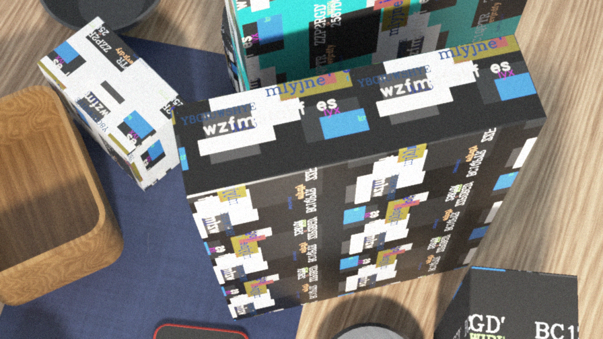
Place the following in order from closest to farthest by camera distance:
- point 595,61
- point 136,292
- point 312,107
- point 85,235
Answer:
1. point 312,107
2. point 85,235
3. point 136,292
4. point 595,61

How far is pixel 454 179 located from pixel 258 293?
7.77 inches

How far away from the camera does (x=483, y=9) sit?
55.1 cm

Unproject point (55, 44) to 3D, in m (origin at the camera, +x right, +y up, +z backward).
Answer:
(-0.232, 0.118, -0.807)

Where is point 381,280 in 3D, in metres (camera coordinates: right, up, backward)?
(0.064, -0.090, -0.688)

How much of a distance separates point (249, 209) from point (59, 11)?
1.328ft

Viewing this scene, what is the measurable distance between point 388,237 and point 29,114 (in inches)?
13.43

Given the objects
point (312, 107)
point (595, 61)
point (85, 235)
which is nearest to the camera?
point (312, 107)

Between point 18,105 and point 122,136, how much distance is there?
107 mm

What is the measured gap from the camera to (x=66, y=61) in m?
0.706

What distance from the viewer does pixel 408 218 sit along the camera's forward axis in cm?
56.0

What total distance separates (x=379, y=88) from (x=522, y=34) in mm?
380

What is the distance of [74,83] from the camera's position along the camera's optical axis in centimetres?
69.8

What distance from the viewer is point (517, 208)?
0.733 m

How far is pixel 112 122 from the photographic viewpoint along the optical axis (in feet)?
2.241

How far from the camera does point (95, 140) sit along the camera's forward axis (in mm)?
763

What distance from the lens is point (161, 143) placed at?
70.2 centimetres

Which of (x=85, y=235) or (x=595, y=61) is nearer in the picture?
(x=85, y=235)

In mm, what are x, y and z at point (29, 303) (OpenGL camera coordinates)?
(-225, -111, -706)

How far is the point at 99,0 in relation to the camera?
820 millimetres

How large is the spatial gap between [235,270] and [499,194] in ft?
0.595

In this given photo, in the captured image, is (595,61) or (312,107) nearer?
(312,107)

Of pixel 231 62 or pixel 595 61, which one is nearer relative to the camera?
pixel 231 62
